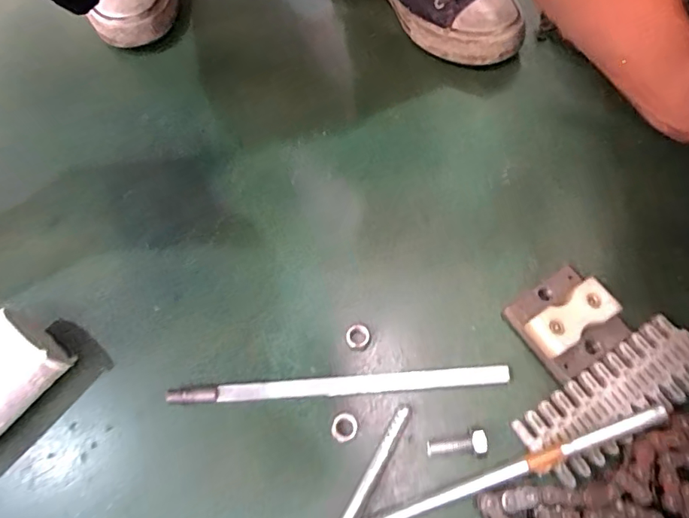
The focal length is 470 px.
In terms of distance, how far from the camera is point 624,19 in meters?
0.346

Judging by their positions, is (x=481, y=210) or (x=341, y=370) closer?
(x=341, y=370)

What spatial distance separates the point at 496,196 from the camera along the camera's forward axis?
42.1 cm

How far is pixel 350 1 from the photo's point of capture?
53.5cm

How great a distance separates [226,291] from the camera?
0.399 metres

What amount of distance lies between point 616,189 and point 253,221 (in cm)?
32.0

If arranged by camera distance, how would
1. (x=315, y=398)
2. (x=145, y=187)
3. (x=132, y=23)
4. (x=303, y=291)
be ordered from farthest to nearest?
(x=132, y=23)
(x=145, y=187)
(x=303, y=291)
(x=315, y=398)

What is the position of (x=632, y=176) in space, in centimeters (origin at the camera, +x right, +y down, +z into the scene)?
(25.4, -7.3, 41.8)

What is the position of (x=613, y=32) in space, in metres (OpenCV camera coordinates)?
(0.202, -0.170, 0.355)

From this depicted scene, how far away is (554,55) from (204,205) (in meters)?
0.378

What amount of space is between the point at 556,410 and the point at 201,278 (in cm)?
29.5

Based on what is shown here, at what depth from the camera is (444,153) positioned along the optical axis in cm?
44.0

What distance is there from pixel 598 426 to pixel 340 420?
0.179m

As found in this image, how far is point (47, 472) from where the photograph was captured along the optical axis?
350mm

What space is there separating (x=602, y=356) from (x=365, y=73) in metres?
0.342

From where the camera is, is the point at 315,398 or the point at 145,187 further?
the point at 145,187

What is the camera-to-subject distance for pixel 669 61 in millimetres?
357

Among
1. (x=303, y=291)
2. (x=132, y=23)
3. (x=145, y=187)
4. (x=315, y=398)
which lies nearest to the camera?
(x=315, y=398)

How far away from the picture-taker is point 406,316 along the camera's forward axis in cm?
38.4

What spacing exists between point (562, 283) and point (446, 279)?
8.9cm

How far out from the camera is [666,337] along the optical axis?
0.347 m

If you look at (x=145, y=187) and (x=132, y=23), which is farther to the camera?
(x=132, y=23)

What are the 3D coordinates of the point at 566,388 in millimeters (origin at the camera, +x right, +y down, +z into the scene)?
(159, 93, 340)
